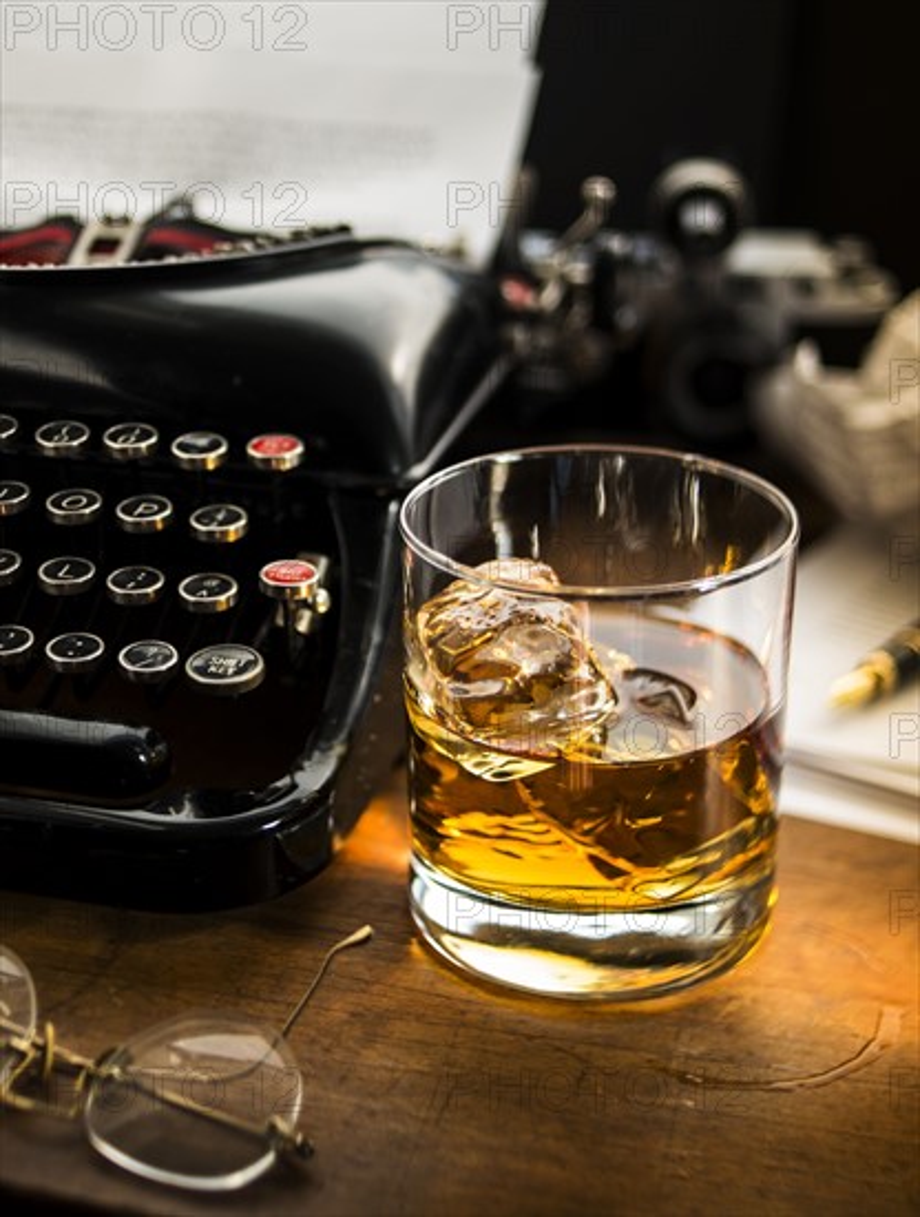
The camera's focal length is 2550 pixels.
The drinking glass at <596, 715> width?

8.0 centimeters.

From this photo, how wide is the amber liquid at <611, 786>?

7.8 centimeters.

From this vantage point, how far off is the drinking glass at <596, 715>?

54.4 centimeters.

